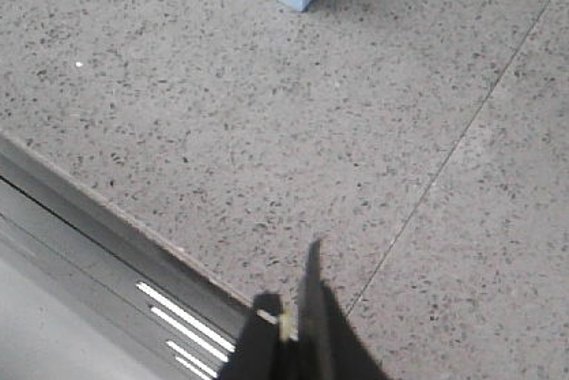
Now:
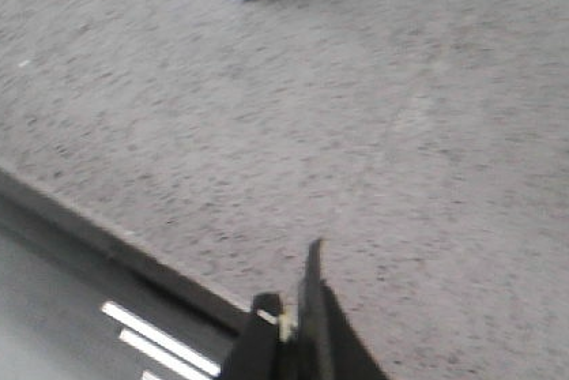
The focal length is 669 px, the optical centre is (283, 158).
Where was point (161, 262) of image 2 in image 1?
[212, 281]
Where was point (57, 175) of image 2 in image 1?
[112, 183]
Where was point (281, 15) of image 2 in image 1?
[340, 29]
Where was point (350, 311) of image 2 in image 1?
[399, 350]
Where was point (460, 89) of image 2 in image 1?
[522, 120]
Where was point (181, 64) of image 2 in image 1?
[236, 76]
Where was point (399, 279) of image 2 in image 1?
[451, 320]
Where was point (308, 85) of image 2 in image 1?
[365, 106]
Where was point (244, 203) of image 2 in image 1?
[295, 228]
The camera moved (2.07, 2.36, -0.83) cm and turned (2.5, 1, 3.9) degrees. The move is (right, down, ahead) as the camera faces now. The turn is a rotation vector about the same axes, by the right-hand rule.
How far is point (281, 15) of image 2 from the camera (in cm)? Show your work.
Same point in image 1: (340, 29)
Lens distortion: small
With the camera's turn undone = (340, 29) rotated by (-2.5, -1, -3.9) degrees = (320, 56)
Disparity in y = 56 − 15 = 41 px
Pixels from centre = 56 − 158 = -102 px
Depth = (focal length × move down − pixels from centre × move ahead) / disparity = (669 × 2.36 − (-102) × (-0.83)) / 41 = (1578.84 − 84.66) / 41 = 1494.18 / 41 = 36.4 cm
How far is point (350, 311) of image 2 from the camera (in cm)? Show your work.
Same point in image 1: (399, 350)
Lens distortion: small
With the camera's turn undone = (399, 350) rotated by (-2.5, -1, -3.9) degrees = (402, 373)
Disparity in y = 373 − 311 = 62 px
Pixels from centre = 373 − 158 = 215 px
Depth = (focal length × move down − pixels from centre × move ahead) / disparity = (669 × 2.36 − 215 × (-0.83)) / 62 = (1578.84 − (-178.45)) / 62 = 1757.29 / 62 = 28.3 cm
